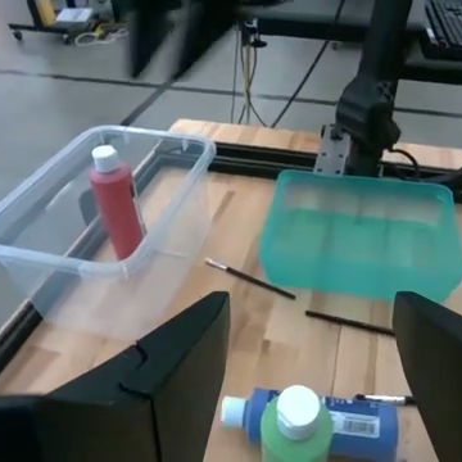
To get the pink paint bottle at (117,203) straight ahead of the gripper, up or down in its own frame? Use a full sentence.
To aim directly at the pink paint bottle at (117,203), the end effector must shift, in its own frame, down.
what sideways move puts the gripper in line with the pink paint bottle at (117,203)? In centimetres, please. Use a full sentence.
Compared with the fingertips, the pink paint bottle at (117,203) sits off to the side by 19.8cm to the left.
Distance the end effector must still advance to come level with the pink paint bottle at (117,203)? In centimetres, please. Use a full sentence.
Along where the gripper points, the separation between its tips and the pink paint bottle at (117,203) is 37.3cm.
